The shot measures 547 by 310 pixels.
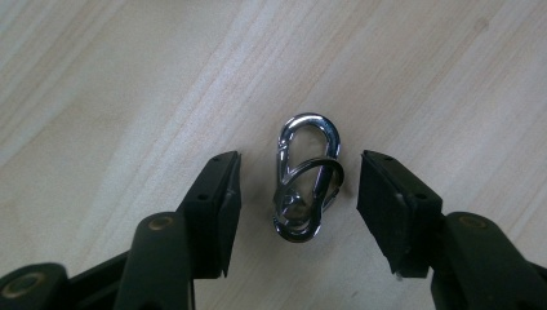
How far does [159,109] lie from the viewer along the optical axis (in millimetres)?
106

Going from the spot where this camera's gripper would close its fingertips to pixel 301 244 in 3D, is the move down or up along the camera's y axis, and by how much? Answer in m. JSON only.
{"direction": "down", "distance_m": 0.030}

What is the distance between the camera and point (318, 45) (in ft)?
0.356

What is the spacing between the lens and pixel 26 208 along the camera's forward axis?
105 mm

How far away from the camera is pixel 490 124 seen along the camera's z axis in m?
0.115

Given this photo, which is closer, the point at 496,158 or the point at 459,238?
the point at 459,238

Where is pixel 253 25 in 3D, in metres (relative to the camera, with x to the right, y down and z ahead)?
(-0.007, -0.049, 0.106)

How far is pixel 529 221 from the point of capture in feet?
0.391

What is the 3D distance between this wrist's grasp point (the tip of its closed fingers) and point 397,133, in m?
0.043

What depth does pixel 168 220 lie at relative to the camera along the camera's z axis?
0.066 meters

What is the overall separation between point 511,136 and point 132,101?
0.507 ft

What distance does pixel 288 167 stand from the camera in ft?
0.336

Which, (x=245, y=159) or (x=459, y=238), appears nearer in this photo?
(x=459, y=238)

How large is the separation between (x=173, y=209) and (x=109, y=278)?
0.048 metres

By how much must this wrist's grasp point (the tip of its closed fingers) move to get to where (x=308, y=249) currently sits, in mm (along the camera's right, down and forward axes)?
(4, 32, 1)

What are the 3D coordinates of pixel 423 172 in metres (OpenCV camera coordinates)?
(0.063, 0.007, 0.115)

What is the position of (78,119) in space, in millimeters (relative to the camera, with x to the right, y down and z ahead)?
(-73, -13, 104)

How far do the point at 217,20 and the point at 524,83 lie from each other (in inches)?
5.02

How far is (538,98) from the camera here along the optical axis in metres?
0.116

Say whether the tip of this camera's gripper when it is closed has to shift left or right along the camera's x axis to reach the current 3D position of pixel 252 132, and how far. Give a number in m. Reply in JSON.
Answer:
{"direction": "left", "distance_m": 0.018}

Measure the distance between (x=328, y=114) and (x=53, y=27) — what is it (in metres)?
0.107

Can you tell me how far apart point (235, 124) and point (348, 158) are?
0.154 ft

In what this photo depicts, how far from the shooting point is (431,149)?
11.4 cm

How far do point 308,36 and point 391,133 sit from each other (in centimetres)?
5.1
